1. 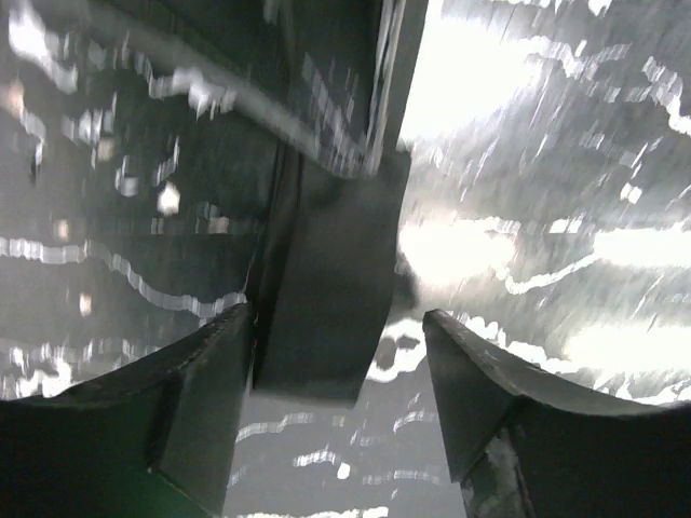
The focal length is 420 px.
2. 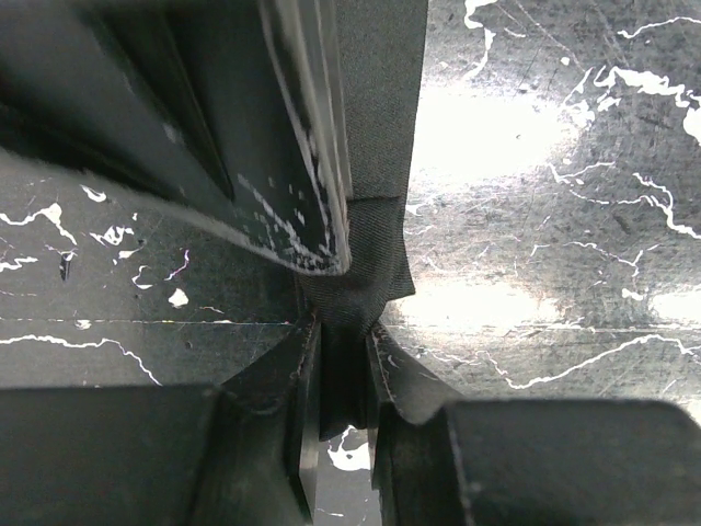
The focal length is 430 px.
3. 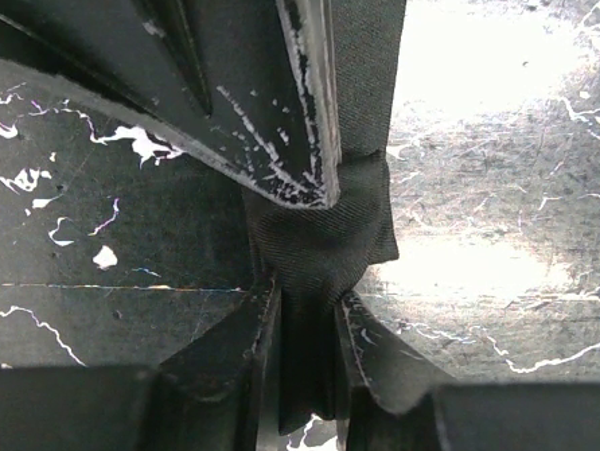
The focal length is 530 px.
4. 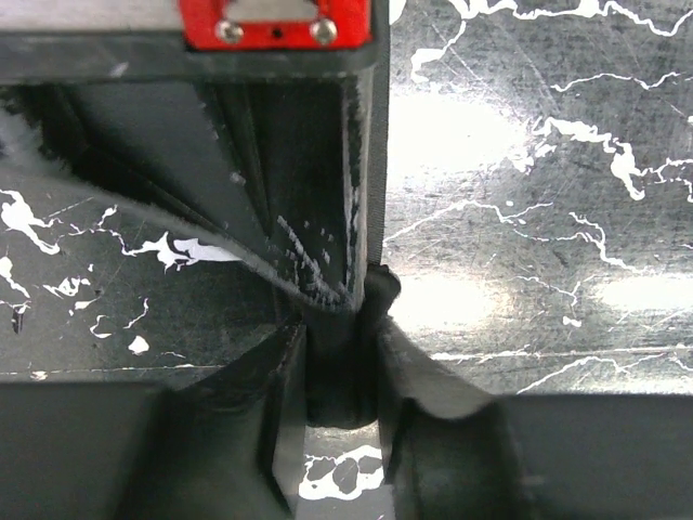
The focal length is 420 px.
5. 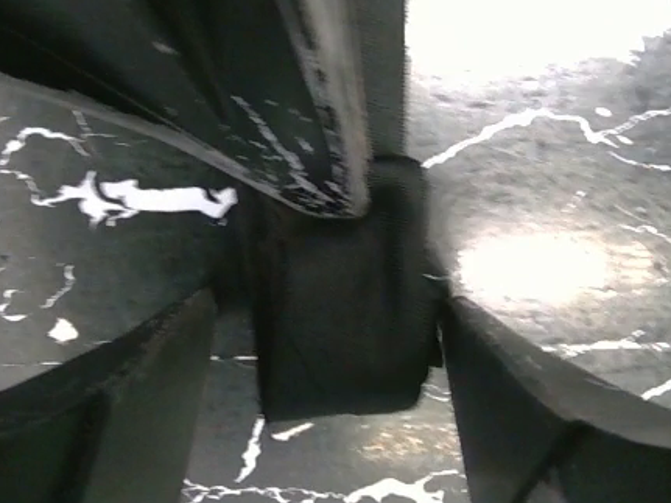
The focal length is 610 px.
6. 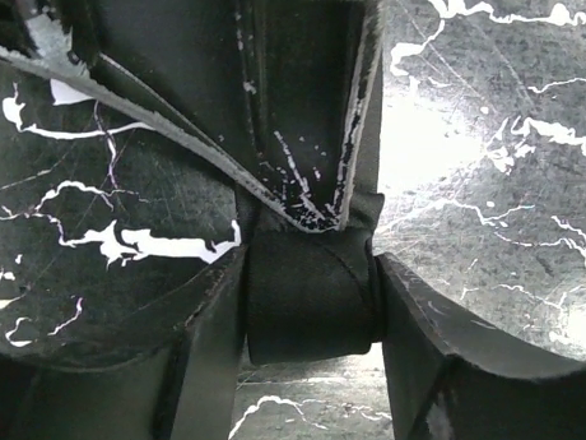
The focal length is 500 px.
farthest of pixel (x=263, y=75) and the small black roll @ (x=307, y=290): small black roll @ (x=307, y=290)
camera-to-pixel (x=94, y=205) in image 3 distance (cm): 15
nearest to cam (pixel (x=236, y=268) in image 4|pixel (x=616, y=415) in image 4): pixel (x=616, y=415) in image 4
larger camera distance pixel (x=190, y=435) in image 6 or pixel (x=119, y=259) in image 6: pixel (x=119, y=259) in image 6
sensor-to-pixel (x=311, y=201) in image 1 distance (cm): 14
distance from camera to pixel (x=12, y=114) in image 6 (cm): 14
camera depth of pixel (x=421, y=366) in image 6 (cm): 9
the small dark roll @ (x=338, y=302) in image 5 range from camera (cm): 14
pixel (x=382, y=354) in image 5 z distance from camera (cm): 14
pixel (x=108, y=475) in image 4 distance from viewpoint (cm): 3
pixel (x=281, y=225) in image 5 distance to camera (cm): 14
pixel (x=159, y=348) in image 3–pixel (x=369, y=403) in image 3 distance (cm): 10
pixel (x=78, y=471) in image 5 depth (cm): 8
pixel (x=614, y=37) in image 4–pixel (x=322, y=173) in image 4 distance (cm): 13
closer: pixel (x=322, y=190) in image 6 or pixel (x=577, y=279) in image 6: pixel (x=322, y=190) in image 6
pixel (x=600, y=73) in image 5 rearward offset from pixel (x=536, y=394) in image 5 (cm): 5
